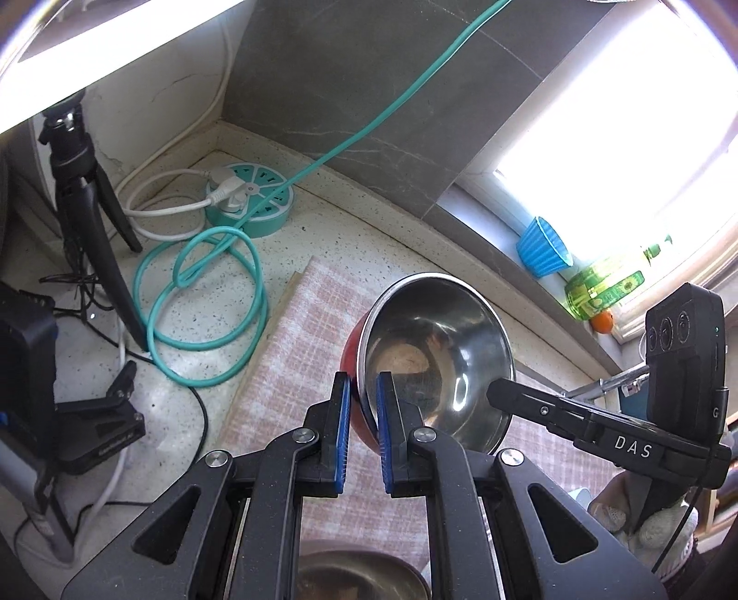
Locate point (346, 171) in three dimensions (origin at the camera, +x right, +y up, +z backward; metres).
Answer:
(-0.025, 0.194, -0.373)

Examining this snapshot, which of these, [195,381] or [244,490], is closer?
[244,490]

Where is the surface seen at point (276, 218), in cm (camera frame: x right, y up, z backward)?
(-10.3, 10.5, -31.2)

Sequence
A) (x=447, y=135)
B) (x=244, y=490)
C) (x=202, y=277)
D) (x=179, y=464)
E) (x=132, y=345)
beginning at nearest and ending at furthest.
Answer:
(x=244, y=490) < (x=179, y=464) < (x=132, y=345) < (x=202, y=277) < (x=447, y=135)

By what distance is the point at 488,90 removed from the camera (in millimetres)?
234

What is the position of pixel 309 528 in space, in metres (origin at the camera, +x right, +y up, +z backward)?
(-0.044, -0.178, -0.175)

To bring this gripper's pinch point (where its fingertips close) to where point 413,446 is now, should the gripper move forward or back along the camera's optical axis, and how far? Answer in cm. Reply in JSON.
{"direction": "back", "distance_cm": 5.5}

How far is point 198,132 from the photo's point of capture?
0.294m

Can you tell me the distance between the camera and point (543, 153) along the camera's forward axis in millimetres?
385

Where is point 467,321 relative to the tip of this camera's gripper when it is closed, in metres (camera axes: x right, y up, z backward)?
(0.066, 0.025, -0.043)

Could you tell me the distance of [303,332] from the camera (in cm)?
25.4

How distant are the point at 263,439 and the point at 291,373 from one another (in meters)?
0.062

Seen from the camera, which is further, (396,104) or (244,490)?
(396,104)

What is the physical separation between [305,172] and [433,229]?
8.62 inches

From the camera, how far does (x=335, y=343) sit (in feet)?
0.871

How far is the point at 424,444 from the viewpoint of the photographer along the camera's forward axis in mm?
74

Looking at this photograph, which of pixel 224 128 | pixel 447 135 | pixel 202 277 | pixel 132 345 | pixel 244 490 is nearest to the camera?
pixel 244 490

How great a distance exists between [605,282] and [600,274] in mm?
20

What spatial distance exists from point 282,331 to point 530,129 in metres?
0.475

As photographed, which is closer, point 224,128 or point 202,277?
point 202,277

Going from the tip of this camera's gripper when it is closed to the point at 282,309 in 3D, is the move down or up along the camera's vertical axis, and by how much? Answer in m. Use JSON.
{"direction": "up", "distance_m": 0.032}

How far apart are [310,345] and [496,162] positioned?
1.407ft

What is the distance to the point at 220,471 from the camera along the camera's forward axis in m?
0.060

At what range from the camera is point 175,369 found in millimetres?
212

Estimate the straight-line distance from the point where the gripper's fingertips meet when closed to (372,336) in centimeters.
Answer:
3.4

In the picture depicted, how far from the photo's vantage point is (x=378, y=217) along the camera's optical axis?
0.408 metres

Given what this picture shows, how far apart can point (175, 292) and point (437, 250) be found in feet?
1.199
